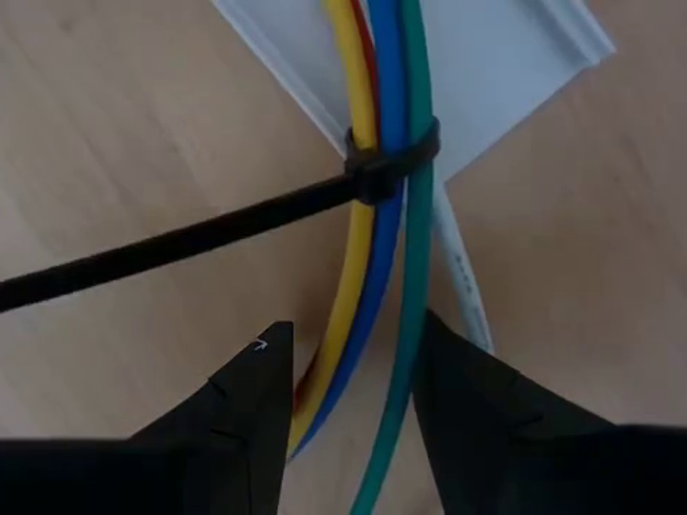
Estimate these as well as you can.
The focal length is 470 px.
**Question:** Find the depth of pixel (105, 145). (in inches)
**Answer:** Around 3.7 in.

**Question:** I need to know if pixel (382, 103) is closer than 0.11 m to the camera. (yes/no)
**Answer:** Yes.

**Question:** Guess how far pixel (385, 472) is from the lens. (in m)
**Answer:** It's roughly 0.107 m from the lens.

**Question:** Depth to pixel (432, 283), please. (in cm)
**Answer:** Somewhere near 10.2 cm.

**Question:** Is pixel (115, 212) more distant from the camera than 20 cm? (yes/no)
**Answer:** No.

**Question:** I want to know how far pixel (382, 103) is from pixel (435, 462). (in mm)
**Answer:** Roughly 67 mm in a straight line.

